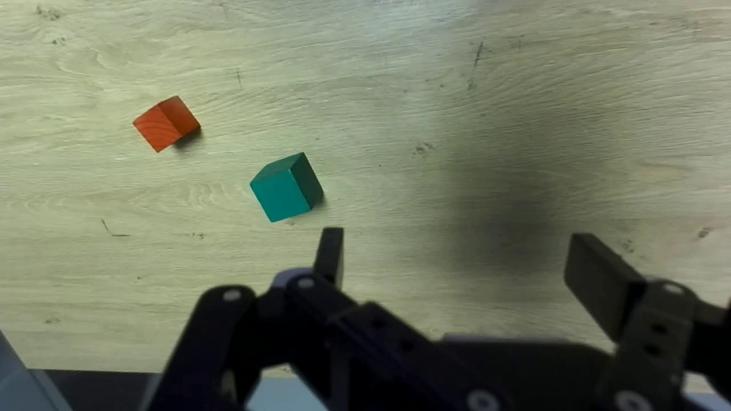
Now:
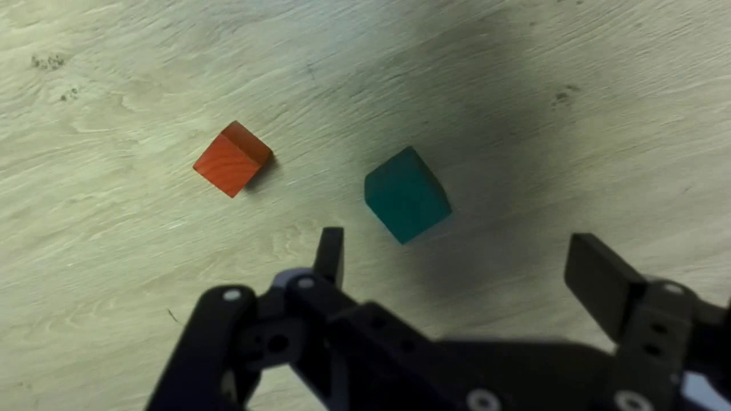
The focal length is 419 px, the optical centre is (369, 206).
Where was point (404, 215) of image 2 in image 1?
[277, 202]
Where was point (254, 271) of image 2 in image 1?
[172, 210]
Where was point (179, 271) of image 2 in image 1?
[116, 193]
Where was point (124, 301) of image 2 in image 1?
[71, 203]
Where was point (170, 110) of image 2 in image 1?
[131, 73]
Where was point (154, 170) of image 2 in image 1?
[111, 113]
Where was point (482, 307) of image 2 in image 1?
hidden
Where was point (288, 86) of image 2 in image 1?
[220, 82]
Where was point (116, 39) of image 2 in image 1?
[101, 11]
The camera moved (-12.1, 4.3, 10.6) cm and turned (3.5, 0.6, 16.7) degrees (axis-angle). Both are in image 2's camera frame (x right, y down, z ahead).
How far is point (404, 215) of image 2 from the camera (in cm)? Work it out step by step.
Match in image 1: (277, 202)
Lens distortion: small
Corrected for the turn = (277, 202) rotated by (-3.5, -0.6, -16.7) degrees = (279, 255)
Parallax in x = 279 − 404 = -125 px
Pixels from centre = 279 − 369 = -90 px
Depth = (focal length × move right − pixels from centre × move ahead) ÷ parallax = (419 × (-12.1) − (-90) × 10.6) ÷ (-125) = (-5069.9 − (-954)) ÷ (-125) = -4115.9 ÷ (-125) = 32.9 cm
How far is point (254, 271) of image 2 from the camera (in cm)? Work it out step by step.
Match in image 1: (172, 210)
Lens distortion: small
Corrected for the turn = (172, 210) rotated by (-3.5, -0.6, -16.7) degrees = (179, 293)
Parallax in x = 179 − 254 = -75 px
Pixels from centre = 179 − 369 = -190 px
Depth = (focal length × move right − pixels from centre × move ahead) ÷ parallax = (419 × (-12.1) − (-190) × 10.6) ÷ (-75) = (-5069.9 − (-2014)) ÷ (-75) = -3055.9 ÷ (-75) = 40.7 cm
